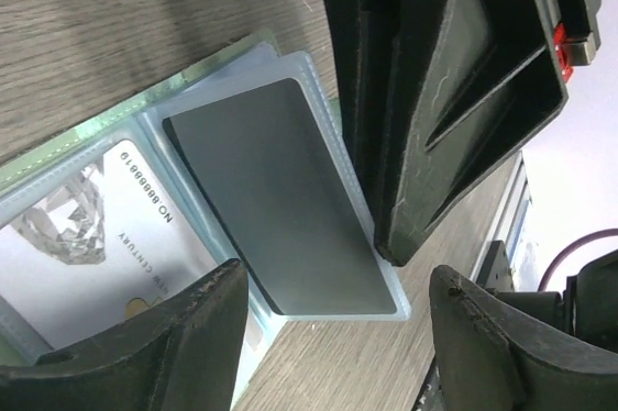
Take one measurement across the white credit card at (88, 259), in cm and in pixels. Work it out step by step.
Physical size ≈ 5.1 cm
Edges: (16, 310), (173, 200)
Apparent size = √((173 - 16)² + (310 - 200)²) = 192 px
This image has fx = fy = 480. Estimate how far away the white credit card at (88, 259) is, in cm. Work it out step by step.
Distance from the camera = focal length × physical size / apparent size = 480 × 5.1 / 192 = 12.8 cm
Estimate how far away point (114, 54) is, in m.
0.145
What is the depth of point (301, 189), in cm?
14.3
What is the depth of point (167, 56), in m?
0.161
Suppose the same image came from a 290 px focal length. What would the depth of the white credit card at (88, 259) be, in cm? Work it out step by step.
Distance from the camera = focal length × physical size / apparent size = 290 × 5.1 / 192 = 7.7 cm
